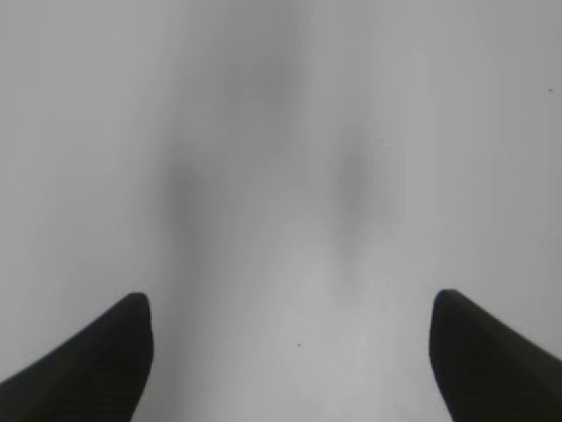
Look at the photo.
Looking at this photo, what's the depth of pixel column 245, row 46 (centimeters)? The depth is 30.5 cm.
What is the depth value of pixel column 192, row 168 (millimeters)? 306 mm, roughly.
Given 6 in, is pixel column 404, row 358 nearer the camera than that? No.
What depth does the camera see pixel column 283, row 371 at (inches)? Its depth is about 11.3 in.
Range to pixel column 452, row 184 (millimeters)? Roughly 275 mm from the viewpoint.
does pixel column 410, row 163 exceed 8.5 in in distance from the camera Yes.
